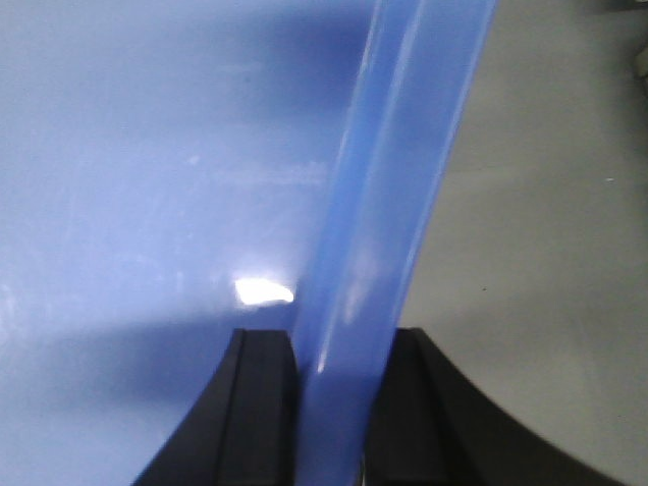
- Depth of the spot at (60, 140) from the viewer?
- 6.0 inches.
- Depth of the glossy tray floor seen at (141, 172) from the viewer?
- 6.1 inches.
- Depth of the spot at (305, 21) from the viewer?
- 6.3 inches.
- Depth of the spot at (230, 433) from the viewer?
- 3.0 inches.
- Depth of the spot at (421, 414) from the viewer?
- 3.3 inches.
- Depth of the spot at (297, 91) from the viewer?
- 6.2 inches.
